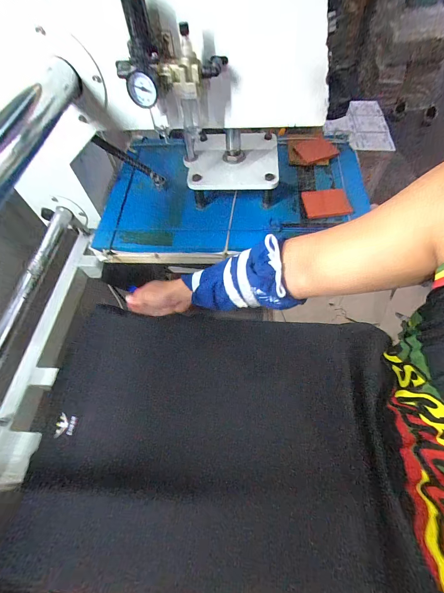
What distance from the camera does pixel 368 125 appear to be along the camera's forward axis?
4.512 ft

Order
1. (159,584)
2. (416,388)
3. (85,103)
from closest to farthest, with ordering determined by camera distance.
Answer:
(416,388) < (159,584) < (85,103)

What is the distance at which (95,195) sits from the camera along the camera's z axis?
0.64 metres

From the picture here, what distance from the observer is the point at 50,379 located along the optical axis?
60.3cm

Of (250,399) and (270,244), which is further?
(250,399)

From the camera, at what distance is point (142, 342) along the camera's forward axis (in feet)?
1.70

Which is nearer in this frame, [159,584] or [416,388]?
[416,388]

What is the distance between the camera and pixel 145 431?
1.476 feet

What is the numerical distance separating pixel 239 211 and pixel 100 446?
514 millimetres

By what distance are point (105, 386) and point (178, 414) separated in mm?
148

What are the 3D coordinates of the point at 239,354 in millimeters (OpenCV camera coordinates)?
(35, 118, 512)

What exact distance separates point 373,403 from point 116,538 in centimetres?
45.0

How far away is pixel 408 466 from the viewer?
0.28 metres

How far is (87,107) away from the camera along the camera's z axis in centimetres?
47.4

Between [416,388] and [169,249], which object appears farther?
[169,249]

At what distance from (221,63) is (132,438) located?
593 millimetres

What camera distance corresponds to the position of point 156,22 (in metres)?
0.37

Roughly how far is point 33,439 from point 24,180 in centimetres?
55.3

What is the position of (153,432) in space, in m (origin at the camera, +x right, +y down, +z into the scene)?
(-0.121, 0.244, 0.450)

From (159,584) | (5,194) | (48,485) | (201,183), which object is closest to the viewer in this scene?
(159,584)

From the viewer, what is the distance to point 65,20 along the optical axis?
388mm

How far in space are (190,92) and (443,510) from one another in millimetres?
557

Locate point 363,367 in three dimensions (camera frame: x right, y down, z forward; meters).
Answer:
(0.254, 0.129, 0.452)
